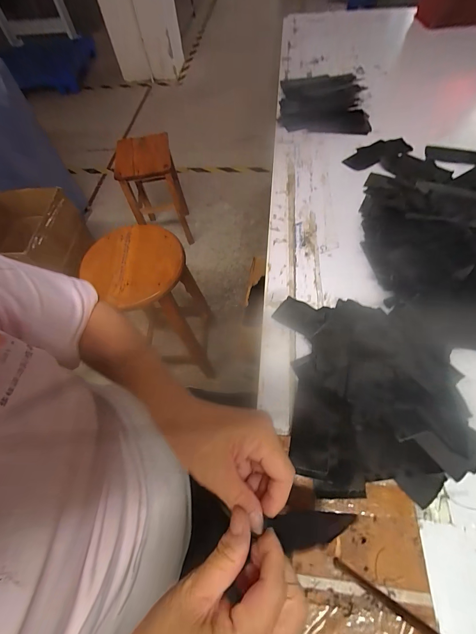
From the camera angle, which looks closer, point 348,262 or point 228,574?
point 228,574

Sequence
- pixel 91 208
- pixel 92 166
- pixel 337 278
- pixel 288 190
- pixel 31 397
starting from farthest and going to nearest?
pixel 92 166 > pixel 91 208 > pixel 288 190 > pixel 337 278 > pixel 31 397

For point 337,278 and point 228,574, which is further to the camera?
point 337,278

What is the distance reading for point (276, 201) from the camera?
618 mm

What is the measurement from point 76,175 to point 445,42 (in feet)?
7.510

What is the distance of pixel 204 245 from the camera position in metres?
1.641

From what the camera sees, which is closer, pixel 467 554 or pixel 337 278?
pixel 467 554

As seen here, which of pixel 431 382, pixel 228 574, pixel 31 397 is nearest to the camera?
pixel 228 574

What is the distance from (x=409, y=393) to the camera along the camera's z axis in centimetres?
36.9

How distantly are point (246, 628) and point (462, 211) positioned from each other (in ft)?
1.825

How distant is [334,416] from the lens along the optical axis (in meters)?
0.370

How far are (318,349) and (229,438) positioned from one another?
25.2 cm

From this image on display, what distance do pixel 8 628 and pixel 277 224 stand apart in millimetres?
592

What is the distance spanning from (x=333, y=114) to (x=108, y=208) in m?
1.712

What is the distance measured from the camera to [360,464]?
33.5 cm

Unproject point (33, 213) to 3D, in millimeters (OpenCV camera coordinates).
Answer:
(-844, -425, 1177)

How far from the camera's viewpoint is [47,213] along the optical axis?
3.855 feet

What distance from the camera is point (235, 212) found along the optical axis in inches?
69.68

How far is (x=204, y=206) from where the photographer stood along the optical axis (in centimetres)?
183.0

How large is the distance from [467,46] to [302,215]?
3.762ft

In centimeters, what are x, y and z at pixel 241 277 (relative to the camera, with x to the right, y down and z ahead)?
(1.6, -20.1, 146.4)

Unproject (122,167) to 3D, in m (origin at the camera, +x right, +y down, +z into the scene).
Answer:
(-0.501, -0.652, 1.245)

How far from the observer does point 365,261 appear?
51.6 cm
